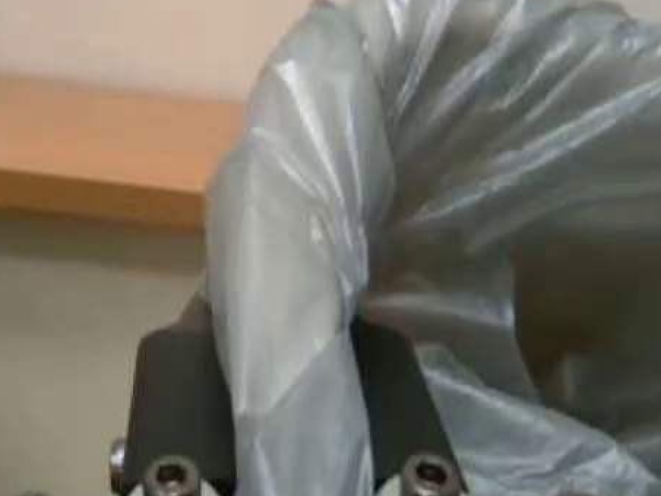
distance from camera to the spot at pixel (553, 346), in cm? approximately 16.4 cm
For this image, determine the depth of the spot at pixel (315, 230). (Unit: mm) approximately 105 mm
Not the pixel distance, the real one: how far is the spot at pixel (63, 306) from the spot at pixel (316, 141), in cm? approximately 22.9 cm
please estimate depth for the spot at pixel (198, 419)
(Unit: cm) approximately 10.3 cm
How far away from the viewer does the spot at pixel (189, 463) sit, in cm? approximately 9.1 cm
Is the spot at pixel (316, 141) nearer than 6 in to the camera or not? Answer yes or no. yes
